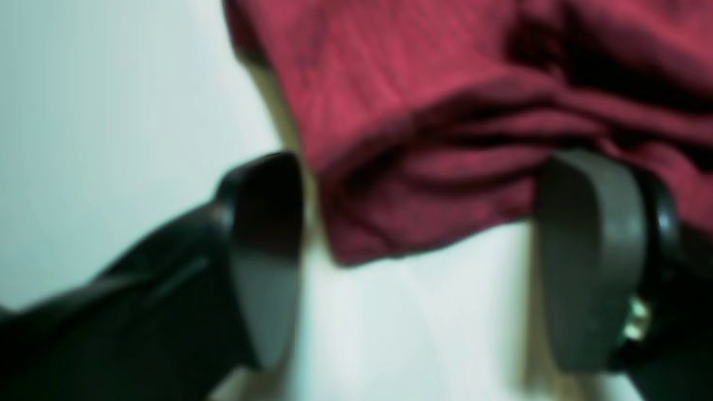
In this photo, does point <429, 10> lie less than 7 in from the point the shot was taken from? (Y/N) Y
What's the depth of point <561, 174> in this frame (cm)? It's about 9.2 cm away.
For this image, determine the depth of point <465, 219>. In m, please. Approximately 0.123 m.
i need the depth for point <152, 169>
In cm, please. Roughly 16.2 cm.
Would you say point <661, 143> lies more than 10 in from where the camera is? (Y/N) N
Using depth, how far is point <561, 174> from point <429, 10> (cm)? Close to 5.3 cm.
